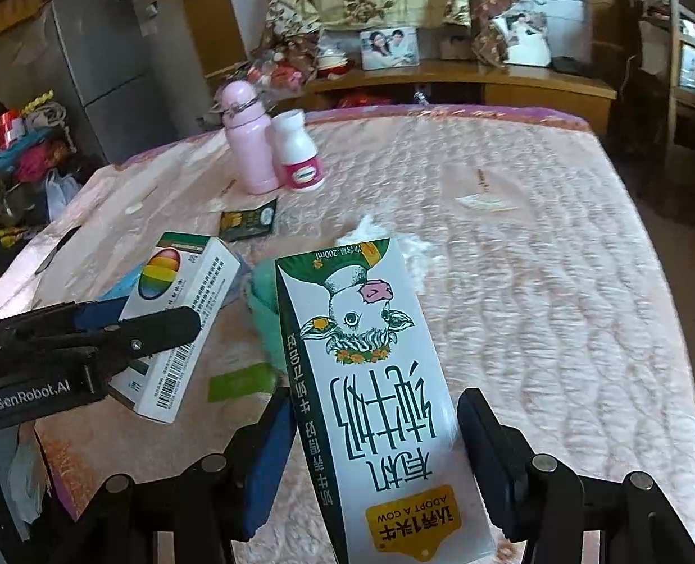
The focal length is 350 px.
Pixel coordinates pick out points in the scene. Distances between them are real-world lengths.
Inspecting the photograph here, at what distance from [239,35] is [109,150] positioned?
0.922 meters

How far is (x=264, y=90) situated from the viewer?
4.553 ft

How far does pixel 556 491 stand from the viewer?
5.5 cm

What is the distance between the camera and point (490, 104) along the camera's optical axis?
1.156 meters

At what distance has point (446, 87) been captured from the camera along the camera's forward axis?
1.250 m

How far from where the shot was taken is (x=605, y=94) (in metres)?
0.904

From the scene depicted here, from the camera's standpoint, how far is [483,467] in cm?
7.8

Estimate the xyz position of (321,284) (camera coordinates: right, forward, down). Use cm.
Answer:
(-0.9, 11.8, 0.1)

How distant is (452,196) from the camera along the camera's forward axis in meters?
0.378

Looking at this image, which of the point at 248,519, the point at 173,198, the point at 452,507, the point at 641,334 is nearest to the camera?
the point at 248,519

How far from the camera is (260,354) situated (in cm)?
24.0

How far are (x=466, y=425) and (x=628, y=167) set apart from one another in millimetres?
1739

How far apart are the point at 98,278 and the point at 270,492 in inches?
20.48

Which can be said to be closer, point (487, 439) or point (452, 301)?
point (487, 439)

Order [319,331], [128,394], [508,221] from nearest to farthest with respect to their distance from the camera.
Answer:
[319,331] < [128,394] < [508,221]

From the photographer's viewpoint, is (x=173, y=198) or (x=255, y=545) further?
(x=173, y=198)

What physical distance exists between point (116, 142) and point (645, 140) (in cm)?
243.6

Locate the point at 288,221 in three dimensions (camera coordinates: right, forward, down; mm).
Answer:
(-70, 406, -72)

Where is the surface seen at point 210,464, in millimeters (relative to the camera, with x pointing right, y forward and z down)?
(-34, 71, 43)

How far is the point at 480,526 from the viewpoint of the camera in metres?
0.078

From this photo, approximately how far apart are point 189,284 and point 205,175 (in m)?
0.527

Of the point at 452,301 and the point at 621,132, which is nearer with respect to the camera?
the point at 452,301

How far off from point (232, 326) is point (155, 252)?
0.349ft
